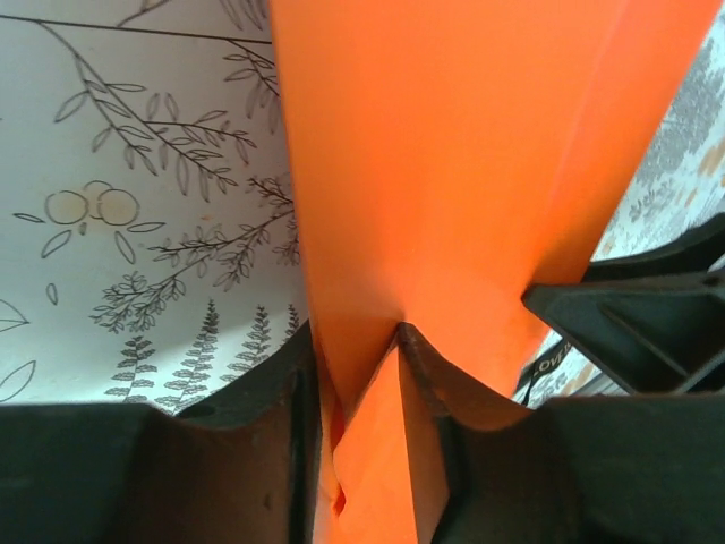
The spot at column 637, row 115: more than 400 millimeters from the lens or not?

no

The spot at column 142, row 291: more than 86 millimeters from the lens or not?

yes

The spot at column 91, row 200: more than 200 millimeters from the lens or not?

no

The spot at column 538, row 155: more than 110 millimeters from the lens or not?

yes

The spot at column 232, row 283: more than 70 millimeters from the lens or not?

yes

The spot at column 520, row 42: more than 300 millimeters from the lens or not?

no

